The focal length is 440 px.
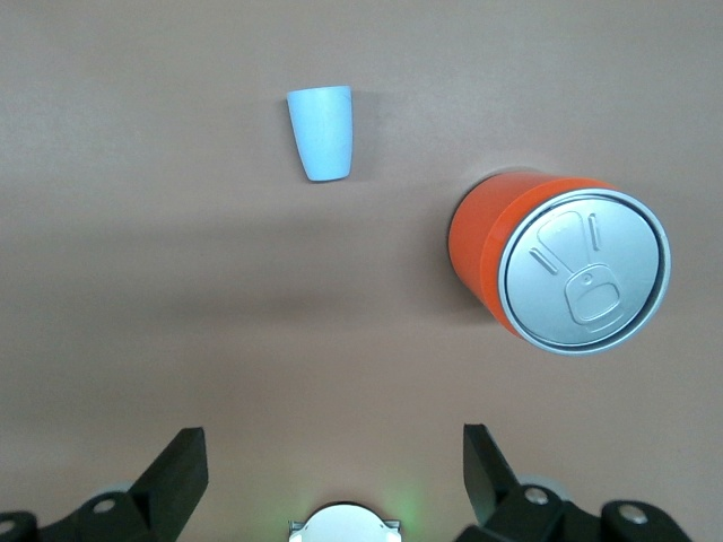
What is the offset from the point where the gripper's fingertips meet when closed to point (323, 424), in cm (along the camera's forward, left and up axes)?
(52.4, 5.3, -17.9)

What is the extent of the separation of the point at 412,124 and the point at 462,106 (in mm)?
68

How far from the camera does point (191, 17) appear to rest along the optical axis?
0.539 metres

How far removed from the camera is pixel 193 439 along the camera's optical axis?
14.8 centimetres

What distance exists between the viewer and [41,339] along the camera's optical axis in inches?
25.70

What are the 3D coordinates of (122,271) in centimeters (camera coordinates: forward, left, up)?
(62.5, 34.8, 0.2)

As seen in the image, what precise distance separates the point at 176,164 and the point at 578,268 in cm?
50.8

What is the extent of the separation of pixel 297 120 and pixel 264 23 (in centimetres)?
13.7

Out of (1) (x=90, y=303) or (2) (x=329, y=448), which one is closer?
(1) (x=90, y=303)

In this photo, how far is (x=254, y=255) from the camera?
2.029 feet

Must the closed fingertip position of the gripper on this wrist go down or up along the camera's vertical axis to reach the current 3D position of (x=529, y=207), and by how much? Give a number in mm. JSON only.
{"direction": "up", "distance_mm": 121}

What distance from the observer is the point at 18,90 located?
562 mm

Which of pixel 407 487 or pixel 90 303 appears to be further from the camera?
pixel 407 487

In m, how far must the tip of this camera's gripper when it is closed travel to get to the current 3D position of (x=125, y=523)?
0.079

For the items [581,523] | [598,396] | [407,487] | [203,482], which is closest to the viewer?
[581,523]

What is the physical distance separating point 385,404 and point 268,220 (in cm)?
33.1

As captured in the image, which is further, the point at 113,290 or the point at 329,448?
the point at 329,448

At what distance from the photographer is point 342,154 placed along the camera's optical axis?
54.1 cm

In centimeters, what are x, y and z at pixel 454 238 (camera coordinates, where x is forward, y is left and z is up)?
(56.7, -11.7, 4.4)

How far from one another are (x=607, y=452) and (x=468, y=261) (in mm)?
452

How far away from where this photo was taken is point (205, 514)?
735 millimetres

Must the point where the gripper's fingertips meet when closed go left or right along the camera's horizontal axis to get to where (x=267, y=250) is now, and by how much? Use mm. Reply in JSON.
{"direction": "left", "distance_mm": 126}

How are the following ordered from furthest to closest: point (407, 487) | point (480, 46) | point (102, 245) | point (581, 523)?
point (407, 487) > point (102, 245) > point (480, 46) > point (581, 523)

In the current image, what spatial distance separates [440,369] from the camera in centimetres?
66.3

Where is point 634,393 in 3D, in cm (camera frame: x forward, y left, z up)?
(67.0, -41.8, -18.7)

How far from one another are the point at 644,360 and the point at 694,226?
8.19 inches

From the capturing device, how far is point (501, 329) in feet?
2.119
